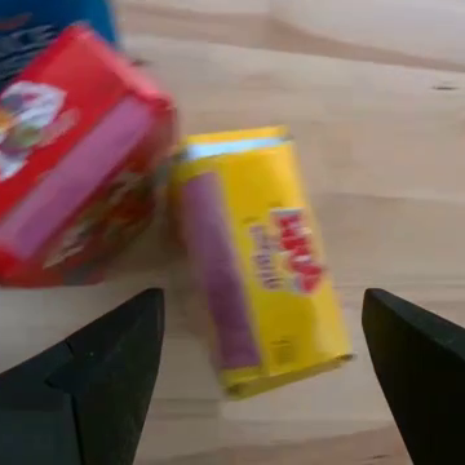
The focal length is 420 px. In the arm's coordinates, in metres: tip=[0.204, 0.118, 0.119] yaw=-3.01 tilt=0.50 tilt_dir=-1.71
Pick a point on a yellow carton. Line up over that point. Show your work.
Yellow carton: pixel (247, 225)
Where the gripper would land: (262, 307)
Offset right in the image ~ -0.004 m
Offset up in the image ~ 0.024 m
Image right, in the arm's axes = (cos(yaw), sin(yaw)) = (cos(-3.01), sin(-3.01)) = (-0.991, -0.131)
Image up, in the arm's axes = (-sin(yaw), cos(yaw)) = (0.131, -0.991)
Move = offset right * image right + offset up * image up = -0.004 * (-0.991, -0.131) + 0.024 * (0.131, -0.991) = (0.007, -0.023) m
Target = tip + move = (0.204, 0.118) + (0.007, -0.023) = (0.211, 0.095) m
Distance to move = sqrt(0.007**2 + (-0.023)**2) = 0.024 m
Lined up before the move (within 0.02 m)? 0.024 >= 0.02, so no
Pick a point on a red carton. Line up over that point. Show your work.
Red carton: pixel (31, 191)
Where the gripper would land: (262, 307)
Offset right in the image ~ -0.064 m
Offset up in the image ~ 0.033 m
Image right, in the arm's axes = (cos(yaw), sin(yaw)) = (cos(-3.01), sin(-3.01)) = (-0.991, -0.131)
Image up, in the arm's axes = (-sin(yaw), cos(yaw)) = (0.131, -0.991)
Move = offset right * image right + offset up * image up = -0.064 * (-0.991, -0.131) + 0.033 * (0.131, -0.991) = (0.068, -0.024) m
Target = tip + move = (0.204, 0.118) + (0.068, -0.024) = (0.272, 0.094) m
Distance to move = sqrt(0.068**2 + (-0.024)**2) = 0.072 m
Lined up before the move (within 0.02 m)? 0.072 >= 0.02, so no
